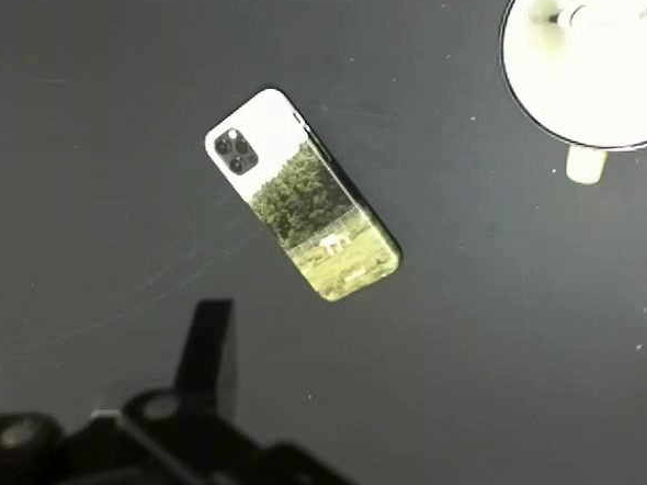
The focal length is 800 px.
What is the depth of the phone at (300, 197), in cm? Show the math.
Real size ≈ 15.2 cm
Endpoints: (235, 110), (366, 285)
Apparent size = √((366 - 235)² + (285 - 110)²) = 219 px
Depth = focal length × real size / apparent size = 800 × 15.2 / 219 = 55.5 cm
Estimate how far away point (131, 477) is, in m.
0.110
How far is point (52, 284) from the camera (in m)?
0.730
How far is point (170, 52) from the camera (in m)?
0.551
